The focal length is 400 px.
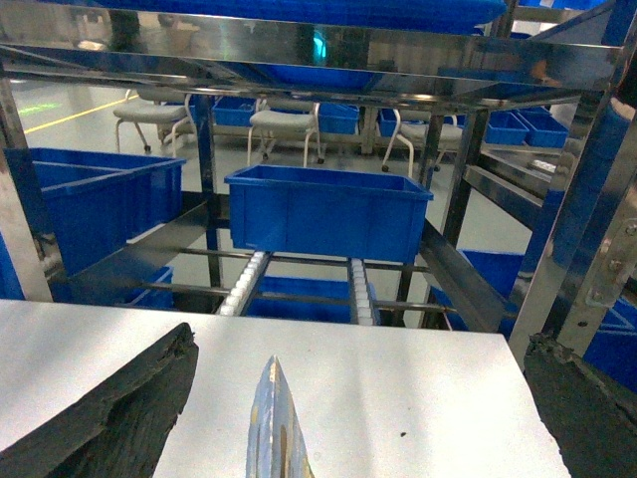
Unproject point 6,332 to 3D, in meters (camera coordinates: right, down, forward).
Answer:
(-0.389, 0.101, 0.474)

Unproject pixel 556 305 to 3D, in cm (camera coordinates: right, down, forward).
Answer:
(31.6, 8.0, 55.6)

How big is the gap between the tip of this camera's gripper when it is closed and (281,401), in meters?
0.159

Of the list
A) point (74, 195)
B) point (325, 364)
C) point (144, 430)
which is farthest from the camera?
point (74, 195)

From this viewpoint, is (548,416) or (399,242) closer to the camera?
(548,416)

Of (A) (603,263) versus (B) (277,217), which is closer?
(A) (603,263)

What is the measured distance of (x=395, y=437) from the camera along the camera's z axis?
380mm

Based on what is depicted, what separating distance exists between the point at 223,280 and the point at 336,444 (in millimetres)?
1064

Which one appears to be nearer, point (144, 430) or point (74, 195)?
point (144, 430)

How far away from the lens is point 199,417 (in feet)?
1.262

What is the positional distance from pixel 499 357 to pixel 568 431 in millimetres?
437

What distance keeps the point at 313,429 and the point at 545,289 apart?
12.71 inches

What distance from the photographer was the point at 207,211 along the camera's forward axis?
119.8cm

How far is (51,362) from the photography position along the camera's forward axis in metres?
0.438

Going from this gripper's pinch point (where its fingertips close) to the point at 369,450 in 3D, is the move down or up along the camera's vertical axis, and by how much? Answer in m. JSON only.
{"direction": "down", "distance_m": 0.164}

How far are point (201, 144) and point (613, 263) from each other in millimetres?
1005

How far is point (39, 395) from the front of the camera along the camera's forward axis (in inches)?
15.81

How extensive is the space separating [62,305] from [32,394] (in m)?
0.147

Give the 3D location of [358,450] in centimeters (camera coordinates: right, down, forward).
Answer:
(2.6, 18.6, 36.6)

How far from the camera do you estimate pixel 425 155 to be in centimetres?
112.0

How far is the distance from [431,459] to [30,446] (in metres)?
0.369

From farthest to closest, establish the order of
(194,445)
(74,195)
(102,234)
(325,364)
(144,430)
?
(102,234) → (74,195) → (325,364) → (194,445) → (144,430)

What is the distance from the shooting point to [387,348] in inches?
19.16

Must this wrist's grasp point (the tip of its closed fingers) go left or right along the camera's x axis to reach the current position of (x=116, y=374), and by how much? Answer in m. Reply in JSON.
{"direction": "left", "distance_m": 0.051}

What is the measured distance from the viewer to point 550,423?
0.298 feet

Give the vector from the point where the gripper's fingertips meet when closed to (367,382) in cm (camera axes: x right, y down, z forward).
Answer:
(3.2, 12.5, 33.6)

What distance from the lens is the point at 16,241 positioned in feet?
1.591
